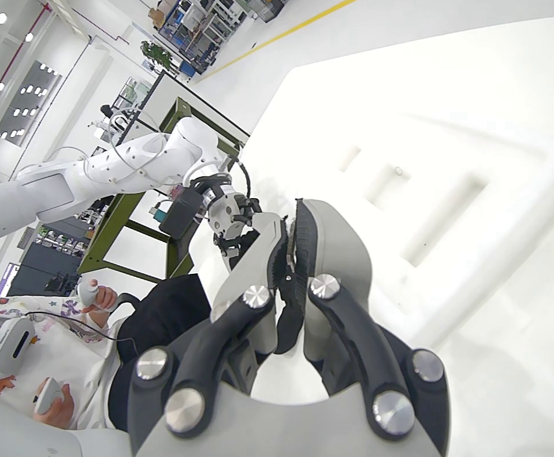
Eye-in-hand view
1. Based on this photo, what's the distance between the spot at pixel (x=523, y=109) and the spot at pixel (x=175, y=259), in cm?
128.3 centimeters
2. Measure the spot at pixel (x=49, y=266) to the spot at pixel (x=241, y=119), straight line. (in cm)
362.2 centimeters
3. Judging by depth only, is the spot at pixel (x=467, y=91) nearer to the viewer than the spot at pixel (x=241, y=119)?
yes
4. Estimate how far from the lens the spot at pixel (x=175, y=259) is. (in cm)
128.3 centimeters
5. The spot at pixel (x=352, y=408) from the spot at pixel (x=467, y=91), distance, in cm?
38.1 centimeters
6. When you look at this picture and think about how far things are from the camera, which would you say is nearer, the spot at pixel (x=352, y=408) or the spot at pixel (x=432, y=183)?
the spot at pixel (x=352, y=408)
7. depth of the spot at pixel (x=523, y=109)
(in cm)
24.6 centimeters
